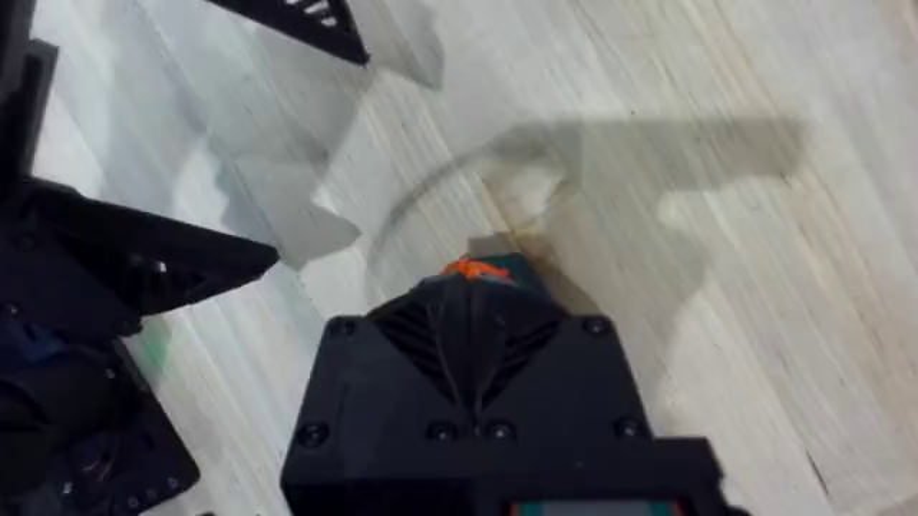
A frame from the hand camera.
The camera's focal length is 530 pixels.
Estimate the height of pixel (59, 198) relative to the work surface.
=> ~14.7 cm
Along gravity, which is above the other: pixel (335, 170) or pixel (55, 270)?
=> pixel (55, 270)
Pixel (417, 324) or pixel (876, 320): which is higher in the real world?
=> pixel (417, 324)
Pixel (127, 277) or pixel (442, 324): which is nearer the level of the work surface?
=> pixel (127, 277)
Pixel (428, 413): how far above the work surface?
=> ~21.7 cm
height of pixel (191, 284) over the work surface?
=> ~12.0 cm
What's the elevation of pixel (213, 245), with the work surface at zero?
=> ~11.4 cm
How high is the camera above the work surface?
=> ~31.5 cm
